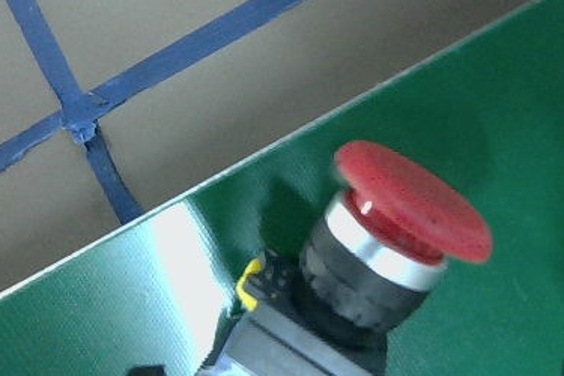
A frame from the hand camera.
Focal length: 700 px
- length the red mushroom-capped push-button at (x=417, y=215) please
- 1.5 inches.
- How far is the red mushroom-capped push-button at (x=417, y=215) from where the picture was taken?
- 5.7 inches.
